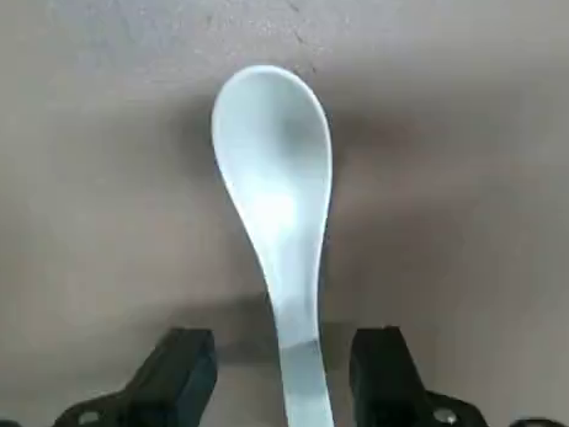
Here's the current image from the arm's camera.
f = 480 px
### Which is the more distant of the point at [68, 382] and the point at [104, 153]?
point at [68, 382]

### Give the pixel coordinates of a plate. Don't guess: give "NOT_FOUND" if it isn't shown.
NOT_FOUND

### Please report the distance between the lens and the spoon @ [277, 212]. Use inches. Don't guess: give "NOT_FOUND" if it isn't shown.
6.0

